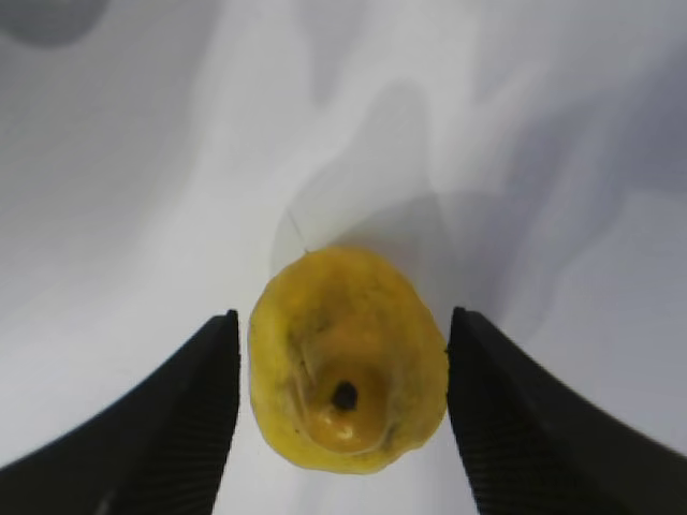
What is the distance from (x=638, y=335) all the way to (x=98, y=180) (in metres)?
0.220

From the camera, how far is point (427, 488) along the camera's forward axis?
22.9 centimetres

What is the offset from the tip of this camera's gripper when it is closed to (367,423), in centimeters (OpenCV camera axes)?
(0.6, 1.9, 0.5)

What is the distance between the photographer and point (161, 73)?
0.642ft

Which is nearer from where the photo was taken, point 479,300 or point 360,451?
point 360,451

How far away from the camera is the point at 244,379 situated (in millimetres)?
218

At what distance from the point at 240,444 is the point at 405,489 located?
0.242 feet

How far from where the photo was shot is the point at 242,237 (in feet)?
0.683

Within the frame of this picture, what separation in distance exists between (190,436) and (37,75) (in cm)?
17.0

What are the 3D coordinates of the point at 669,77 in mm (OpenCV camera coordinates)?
(116, -58, 191)

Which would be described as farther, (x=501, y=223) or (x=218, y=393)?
(x=501, y=223)

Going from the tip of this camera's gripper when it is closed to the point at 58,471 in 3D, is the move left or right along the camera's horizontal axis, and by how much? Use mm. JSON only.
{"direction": "left", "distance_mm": 33}

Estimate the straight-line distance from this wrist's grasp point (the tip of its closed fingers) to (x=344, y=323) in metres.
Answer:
0.026

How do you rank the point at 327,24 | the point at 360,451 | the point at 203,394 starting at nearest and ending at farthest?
the point at 203,394 → the point at 360,451 → the point at 327,24

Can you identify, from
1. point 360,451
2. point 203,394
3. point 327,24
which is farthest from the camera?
point 327,24

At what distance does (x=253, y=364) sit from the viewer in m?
0.169

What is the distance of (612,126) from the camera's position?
0.195 m

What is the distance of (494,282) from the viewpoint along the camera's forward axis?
0.209 metres

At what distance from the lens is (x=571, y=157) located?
198 mm

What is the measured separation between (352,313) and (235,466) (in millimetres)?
121

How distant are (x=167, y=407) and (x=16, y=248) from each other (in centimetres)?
17.0

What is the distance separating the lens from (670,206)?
7.88 inches

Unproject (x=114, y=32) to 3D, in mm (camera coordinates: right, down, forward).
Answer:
(-84, -75, 193)

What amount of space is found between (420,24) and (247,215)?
0.095 meters

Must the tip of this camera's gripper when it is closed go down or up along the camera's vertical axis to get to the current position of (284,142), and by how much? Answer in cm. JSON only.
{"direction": "up", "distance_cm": 6.2}

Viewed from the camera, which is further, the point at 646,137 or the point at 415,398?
the point at 646,137

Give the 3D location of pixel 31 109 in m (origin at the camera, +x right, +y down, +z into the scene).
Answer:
(-0.118, -0.048, 0.200)
